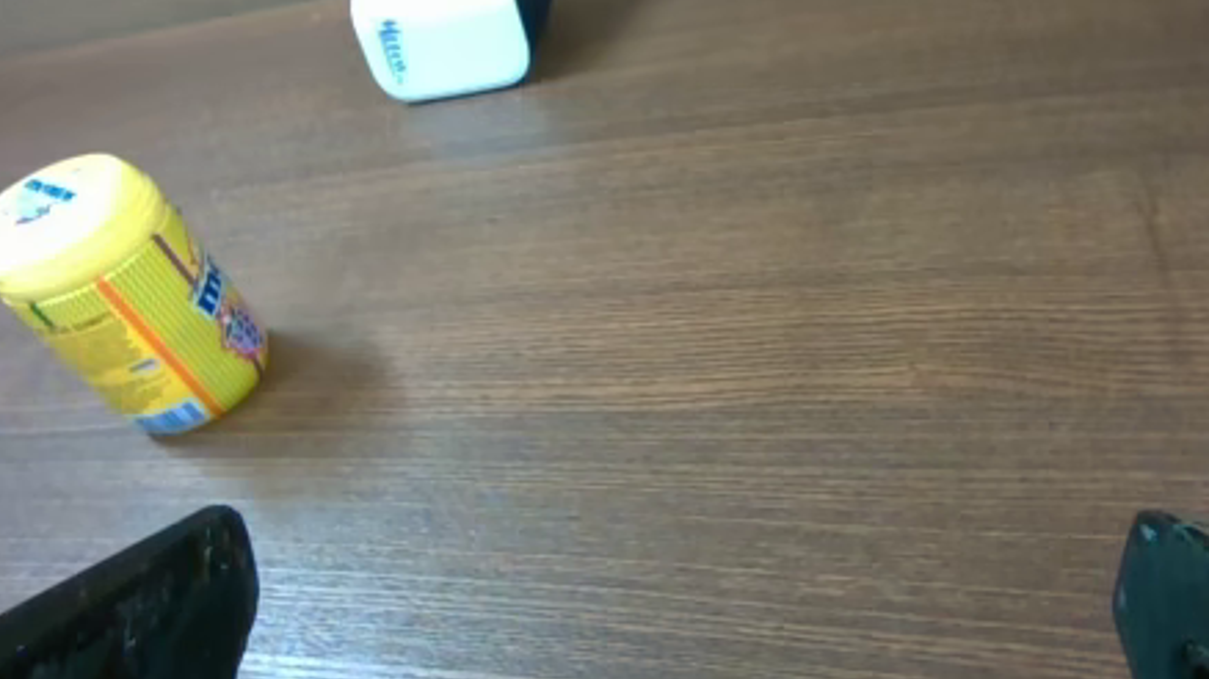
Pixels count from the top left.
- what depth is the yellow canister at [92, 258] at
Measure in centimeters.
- I'd say 27.4 cm.
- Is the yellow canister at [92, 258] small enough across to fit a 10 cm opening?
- Yes
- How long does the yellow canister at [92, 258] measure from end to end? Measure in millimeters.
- 102 mm or so.
